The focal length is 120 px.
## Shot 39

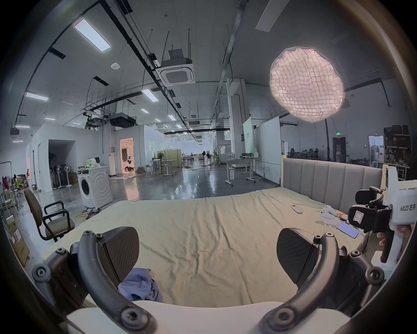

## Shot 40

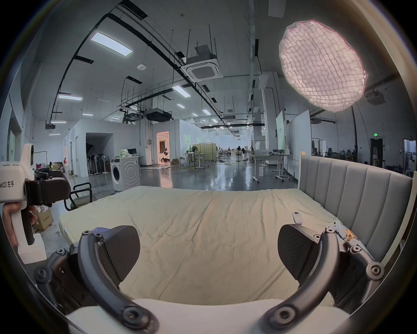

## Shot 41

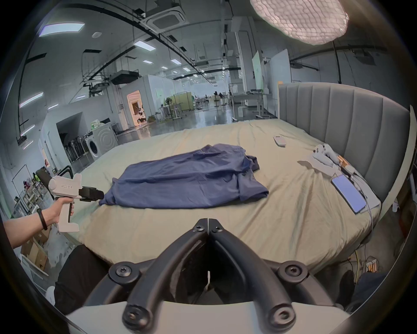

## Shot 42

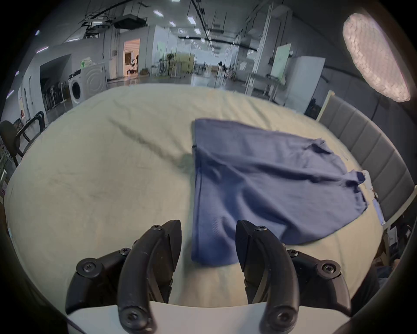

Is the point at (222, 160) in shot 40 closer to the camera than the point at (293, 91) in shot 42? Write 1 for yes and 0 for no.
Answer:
0
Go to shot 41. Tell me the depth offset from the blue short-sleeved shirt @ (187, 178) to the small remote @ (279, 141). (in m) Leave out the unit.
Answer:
0.15
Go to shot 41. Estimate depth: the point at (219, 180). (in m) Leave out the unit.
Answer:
0.41
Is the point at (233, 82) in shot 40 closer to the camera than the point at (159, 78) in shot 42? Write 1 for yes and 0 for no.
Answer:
0
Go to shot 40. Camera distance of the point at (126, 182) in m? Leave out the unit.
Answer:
2.52
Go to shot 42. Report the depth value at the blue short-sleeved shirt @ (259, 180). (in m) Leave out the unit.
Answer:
0.19
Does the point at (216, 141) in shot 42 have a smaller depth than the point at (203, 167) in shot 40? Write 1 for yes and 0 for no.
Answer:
1
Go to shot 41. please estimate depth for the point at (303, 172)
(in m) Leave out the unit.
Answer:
0.36
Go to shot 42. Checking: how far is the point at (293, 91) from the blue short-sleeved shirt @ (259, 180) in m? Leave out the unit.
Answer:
3.71
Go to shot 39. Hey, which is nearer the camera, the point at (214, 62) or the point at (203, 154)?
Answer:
point at (214, 62)
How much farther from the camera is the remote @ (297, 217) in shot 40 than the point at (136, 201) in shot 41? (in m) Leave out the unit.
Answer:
0.21
